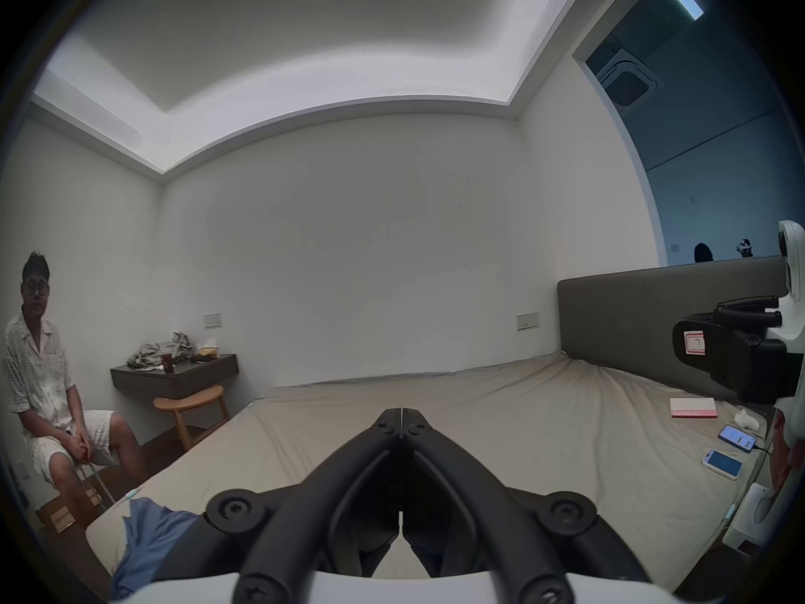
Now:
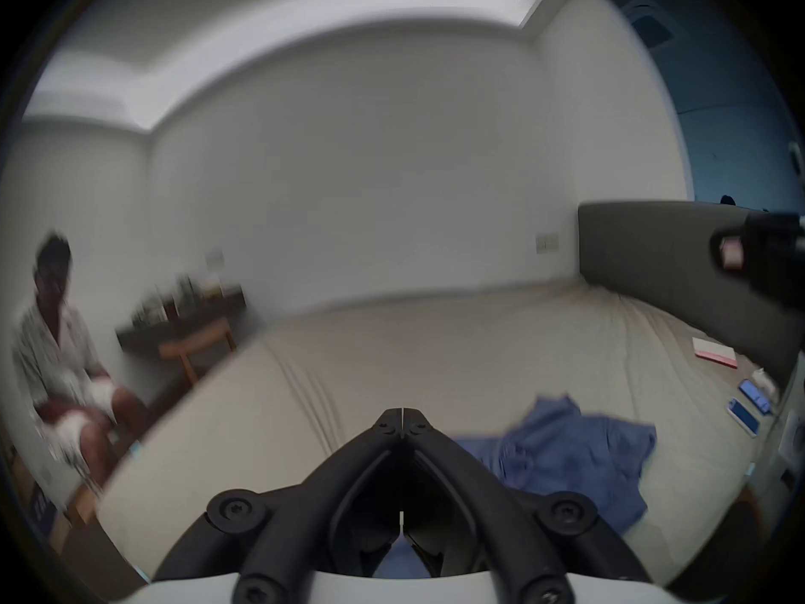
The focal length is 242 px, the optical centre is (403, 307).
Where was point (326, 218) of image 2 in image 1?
[321, 300]
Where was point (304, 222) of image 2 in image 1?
[300, 301]
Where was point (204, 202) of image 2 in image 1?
[208, 265]
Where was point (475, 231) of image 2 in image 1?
[458, 315]
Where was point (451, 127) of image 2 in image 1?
[438, 216]
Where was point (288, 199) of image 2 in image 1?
[287, 277]
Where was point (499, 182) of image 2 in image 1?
[482, 268]
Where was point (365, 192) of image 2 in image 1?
[357, 278]
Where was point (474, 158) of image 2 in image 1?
[459, 246]
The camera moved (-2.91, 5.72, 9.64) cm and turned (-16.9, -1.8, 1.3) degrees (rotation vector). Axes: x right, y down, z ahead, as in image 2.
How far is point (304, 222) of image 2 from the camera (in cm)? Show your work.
Same point in image 1: (300, 301)
Lens distortion: too large to triangulate
Estimated depth: about 129.0 cm
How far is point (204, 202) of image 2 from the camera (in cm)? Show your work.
Same point in image 1: (208, 265)
Lens distortion: too large to triangulate
Estimated depth: about 120.4 cm
